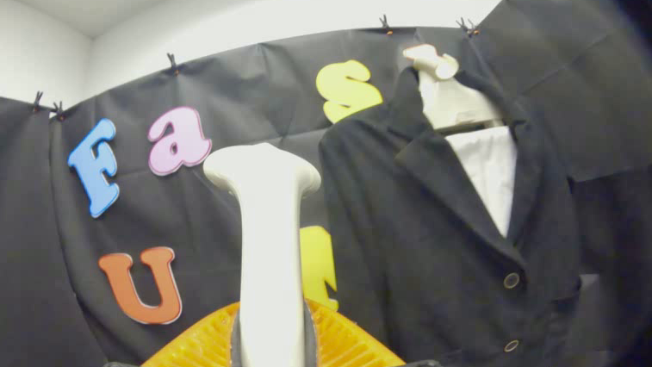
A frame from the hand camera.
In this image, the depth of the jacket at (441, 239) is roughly 29.2 centimeters.
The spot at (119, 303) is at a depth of 59.5 centimeters.
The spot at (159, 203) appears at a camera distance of 66.7 centimeters.
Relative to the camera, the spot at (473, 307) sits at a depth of 26.9 centimeters.
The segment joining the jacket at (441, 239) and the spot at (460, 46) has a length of 109.3 centimeters.
